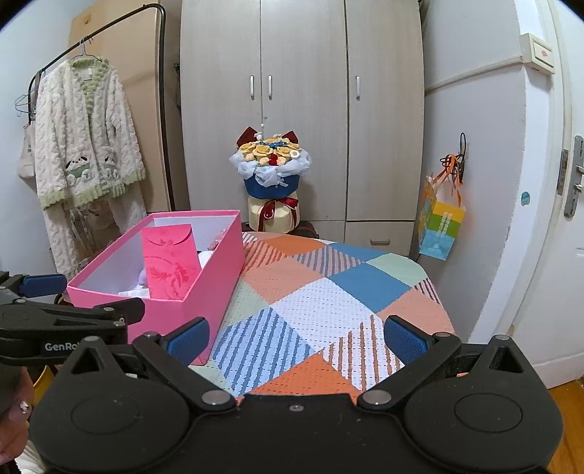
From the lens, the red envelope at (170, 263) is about 38.8 cm away.
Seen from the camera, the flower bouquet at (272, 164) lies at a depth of 83.3 cm.
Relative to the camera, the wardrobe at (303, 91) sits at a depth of 94.3 cm.
